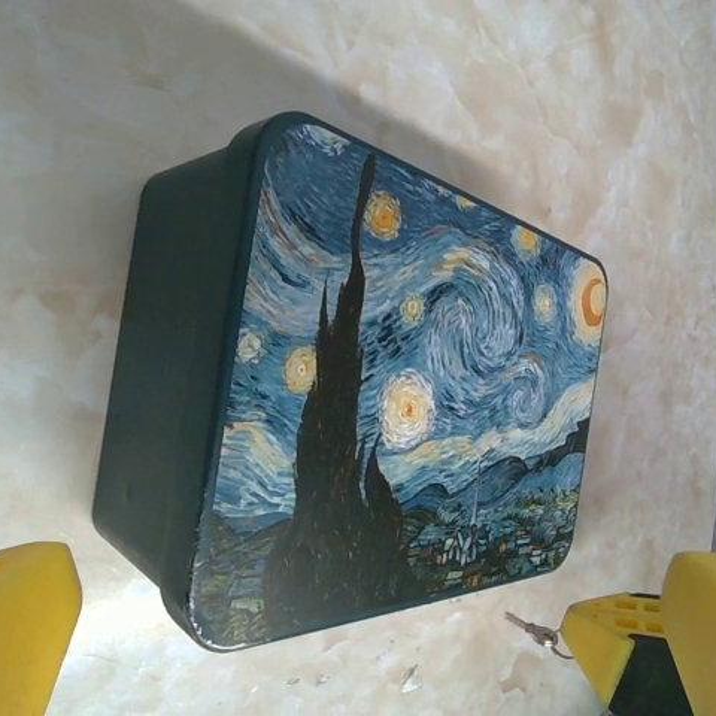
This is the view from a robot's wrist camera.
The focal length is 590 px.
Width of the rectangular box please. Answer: 13 cm
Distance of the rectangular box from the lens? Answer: 17 cm
